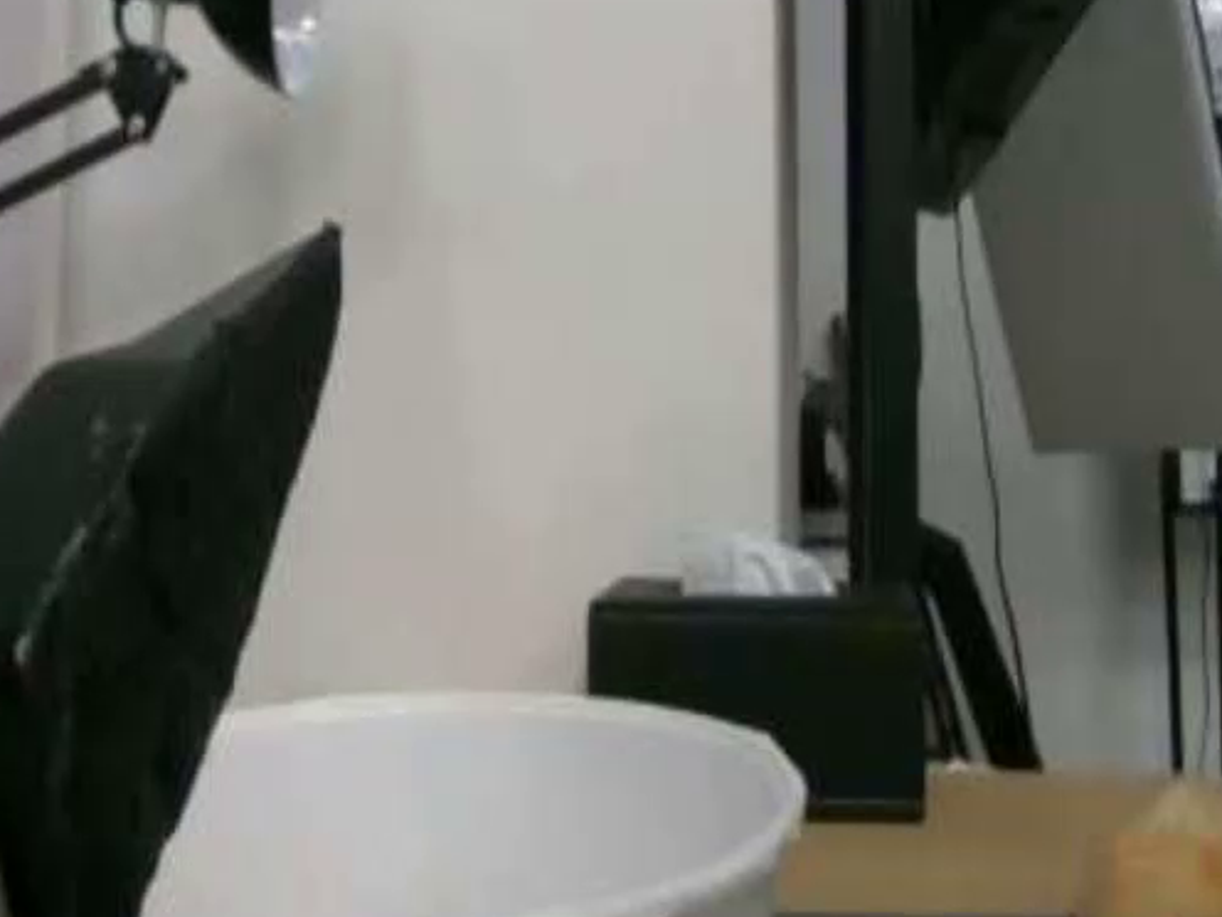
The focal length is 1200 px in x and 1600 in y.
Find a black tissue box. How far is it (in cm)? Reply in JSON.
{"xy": [826, 674], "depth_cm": 69.5}
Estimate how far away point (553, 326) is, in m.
0.86
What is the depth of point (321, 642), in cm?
85.5
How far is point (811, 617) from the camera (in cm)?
70.1
